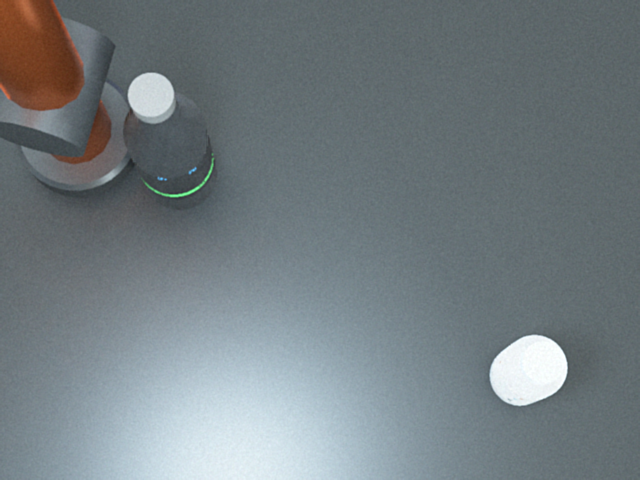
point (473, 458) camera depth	111.5 cm.
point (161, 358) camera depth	112.7 cm.
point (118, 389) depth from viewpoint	112.2 cm.
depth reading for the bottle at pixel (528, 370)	101.4 cm.
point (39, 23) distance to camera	82.9 cm.
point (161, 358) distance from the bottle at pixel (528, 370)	30.0 cm.
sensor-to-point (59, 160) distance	111.7 cm.
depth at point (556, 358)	101.6 cm.
